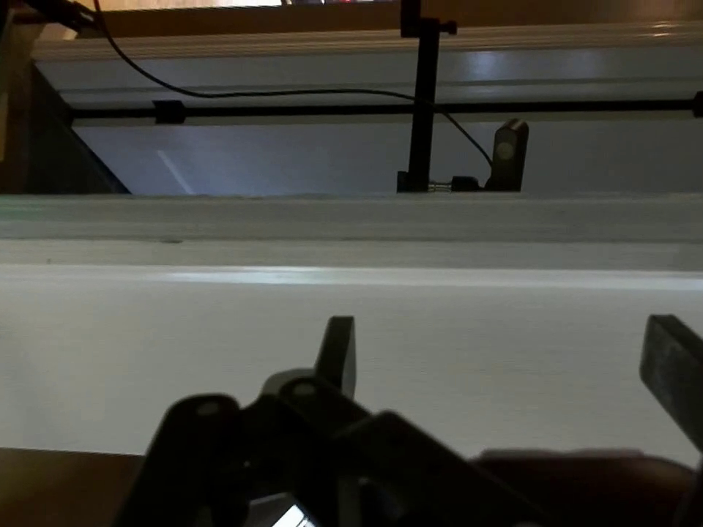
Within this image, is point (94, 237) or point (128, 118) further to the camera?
point (128, 118)

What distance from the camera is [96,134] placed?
5.426ft

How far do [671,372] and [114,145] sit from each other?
1784 mm

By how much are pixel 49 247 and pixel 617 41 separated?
1434 millimetres

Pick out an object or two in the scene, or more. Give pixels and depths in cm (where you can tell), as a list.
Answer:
- thin cable (281,93)
- black bar (420,147): 67.4 cm

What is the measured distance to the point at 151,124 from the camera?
5.274ft

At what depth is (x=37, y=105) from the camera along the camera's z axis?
4.987 feet

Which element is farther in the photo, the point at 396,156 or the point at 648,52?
the point at 396,156

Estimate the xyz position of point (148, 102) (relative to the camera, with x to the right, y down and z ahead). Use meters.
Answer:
(-0.564, -0.452, 1.568)

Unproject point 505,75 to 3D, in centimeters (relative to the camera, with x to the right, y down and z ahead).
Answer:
(40.6, -49.7, 138.6)

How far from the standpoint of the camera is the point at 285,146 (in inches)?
64.41

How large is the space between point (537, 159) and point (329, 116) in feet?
2.070

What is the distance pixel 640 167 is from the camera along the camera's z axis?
1.555 m

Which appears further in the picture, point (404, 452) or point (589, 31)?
point (589, 31)

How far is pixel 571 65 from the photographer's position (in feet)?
4.385

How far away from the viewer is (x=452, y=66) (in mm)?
1388

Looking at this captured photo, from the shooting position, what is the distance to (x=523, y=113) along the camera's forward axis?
57.45 inches

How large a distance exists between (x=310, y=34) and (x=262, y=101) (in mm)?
230
